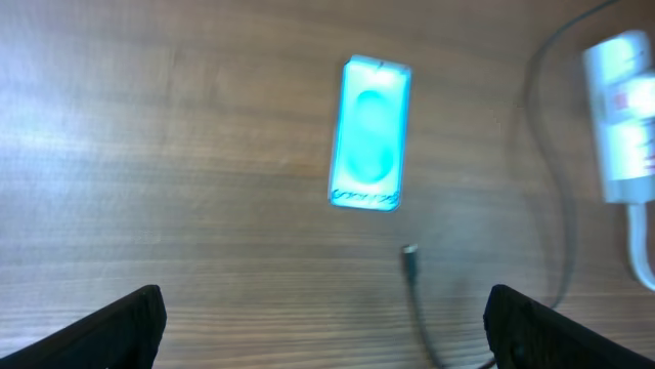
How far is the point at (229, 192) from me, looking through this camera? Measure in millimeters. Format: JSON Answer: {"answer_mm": 301}
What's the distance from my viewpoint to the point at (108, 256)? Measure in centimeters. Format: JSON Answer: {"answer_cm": 27.3}
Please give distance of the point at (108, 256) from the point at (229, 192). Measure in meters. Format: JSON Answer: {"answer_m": 0.110}
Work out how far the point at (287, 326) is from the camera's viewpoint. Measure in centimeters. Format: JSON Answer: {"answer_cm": 31.0}
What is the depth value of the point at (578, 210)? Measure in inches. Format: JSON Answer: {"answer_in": 16.3}
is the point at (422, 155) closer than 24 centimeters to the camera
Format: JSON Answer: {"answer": false}
